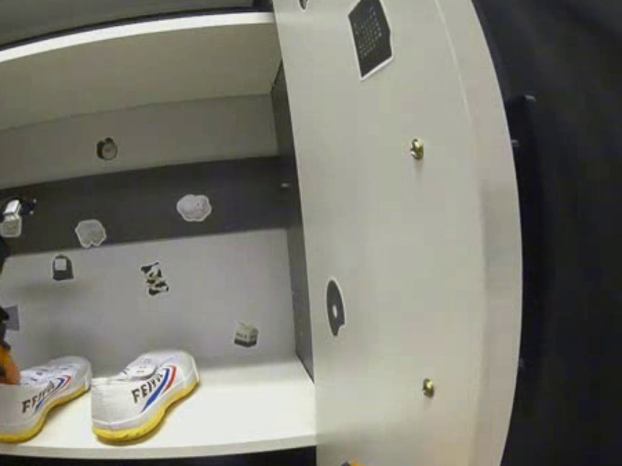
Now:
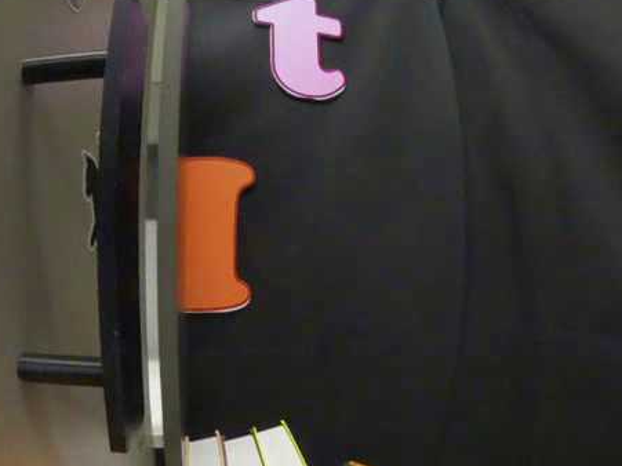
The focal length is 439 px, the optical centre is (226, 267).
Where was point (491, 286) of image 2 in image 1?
[561, 261]
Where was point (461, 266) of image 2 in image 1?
[533, 246]
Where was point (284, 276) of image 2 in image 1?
hidden
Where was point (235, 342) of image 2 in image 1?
hidden
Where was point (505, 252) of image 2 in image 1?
[570, 230]
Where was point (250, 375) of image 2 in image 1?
hidden
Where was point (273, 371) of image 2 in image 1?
hidden
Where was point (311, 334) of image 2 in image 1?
hidden
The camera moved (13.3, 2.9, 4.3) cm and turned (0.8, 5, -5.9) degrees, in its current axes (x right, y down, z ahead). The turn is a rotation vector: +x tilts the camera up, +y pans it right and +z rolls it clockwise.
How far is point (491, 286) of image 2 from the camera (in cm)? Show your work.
Same point in image 1: (561, 261)
Lens distortion: too large to triangulate
Depth ≈ 85.2 cm
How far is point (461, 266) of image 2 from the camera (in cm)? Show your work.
Same point in image 1: (533, 246)
Lens distortion: too large to triangulate
Depth ≈ 88.0 cm
